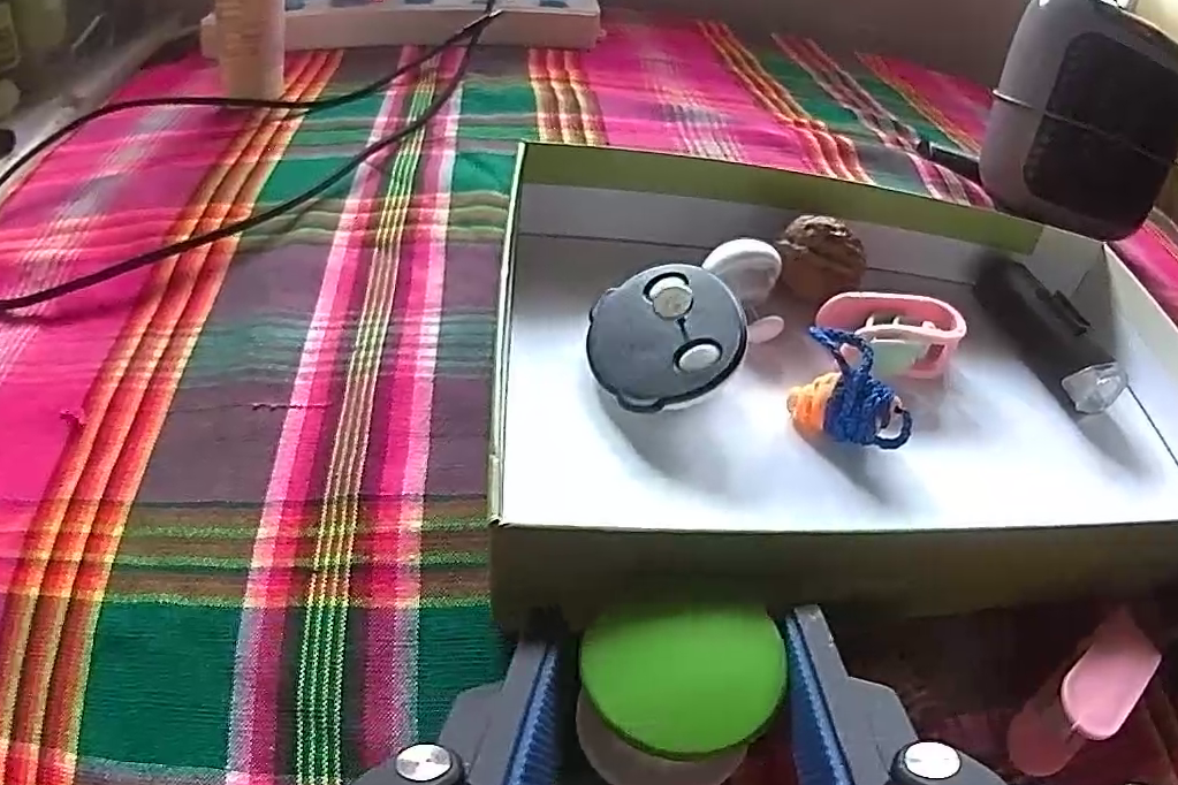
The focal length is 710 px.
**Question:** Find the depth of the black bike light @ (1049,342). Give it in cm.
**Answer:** 22 centimeters

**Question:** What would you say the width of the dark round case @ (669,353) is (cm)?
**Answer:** 4 centimeters

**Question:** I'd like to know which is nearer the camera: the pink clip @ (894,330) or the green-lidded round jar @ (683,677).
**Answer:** the green-lidded round jar

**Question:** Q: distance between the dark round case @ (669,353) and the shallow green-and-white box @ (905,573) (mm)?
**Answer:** 78 millimeters

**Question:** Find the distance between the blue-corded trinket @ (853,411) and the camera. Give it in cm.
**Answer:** 18 centimeters

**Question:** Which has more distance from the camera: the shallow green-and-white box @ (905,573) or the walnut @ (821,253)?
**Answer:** the walnut

